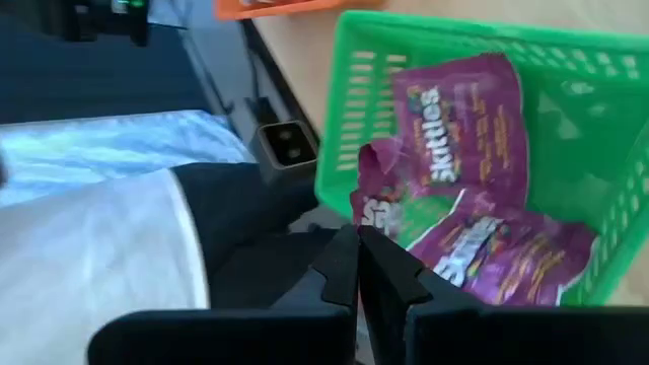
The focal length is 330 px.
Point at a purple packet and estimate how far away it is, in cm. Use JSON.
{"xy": [458, 110], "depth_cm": 16.7}
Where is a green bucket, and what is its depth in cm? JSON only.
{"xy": [582, 69], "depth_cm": 13.4}
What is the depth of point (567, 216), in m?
0.16
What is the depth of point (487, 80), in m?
0.16
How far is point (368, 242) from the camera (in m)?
0.09
